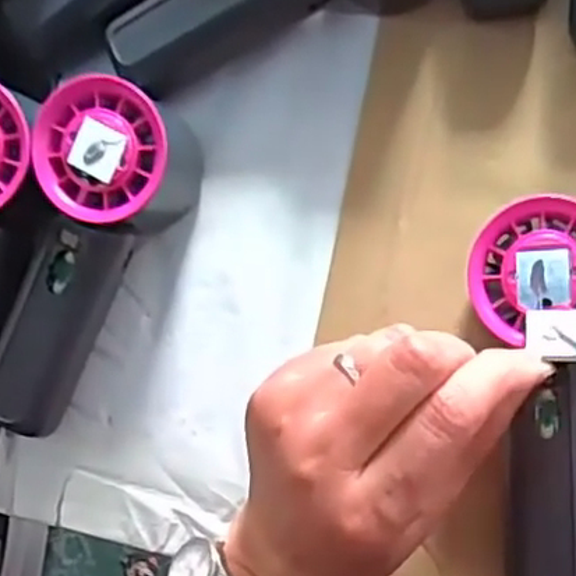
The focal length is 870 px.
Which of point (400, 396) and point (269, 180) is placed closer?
point (400, 396)

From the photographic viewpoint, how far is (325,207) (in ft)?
1.33

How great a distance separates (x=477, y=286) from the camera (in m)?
0.33

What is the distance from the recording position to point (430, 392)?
0.899ft

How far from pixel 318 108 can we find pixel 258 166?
0.04 meters

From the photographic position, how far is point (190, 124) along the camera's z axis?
0.42m

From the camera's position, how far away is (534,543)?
0.33 metres

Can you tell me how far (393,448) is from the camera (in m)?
0.27

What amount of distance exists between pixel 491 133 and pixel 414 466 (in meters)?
0.18

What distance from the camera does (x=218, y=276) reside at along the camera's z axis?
0.41m

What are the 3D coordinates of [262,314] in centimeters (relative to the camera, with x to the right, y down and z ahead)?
(-1.1, 1.4, 40.4)

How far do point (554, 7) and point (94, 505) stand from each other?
1.004 ft

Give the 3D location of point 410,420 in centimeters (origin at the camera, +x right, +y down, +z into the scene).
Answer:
(4.0, 4.3, 27.4)

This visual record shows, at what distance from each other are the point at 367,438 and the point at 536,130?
0.18 meters

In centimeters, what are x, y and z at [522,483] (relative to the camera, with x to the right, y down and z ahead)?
(9.4, 7.8, 33.4)

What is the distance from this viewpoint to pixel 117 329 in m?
0.42

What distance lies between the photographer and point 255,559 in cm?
33.3

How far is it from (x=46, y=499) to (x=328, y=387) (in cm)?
18.6

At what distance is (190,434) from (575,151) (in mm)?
214
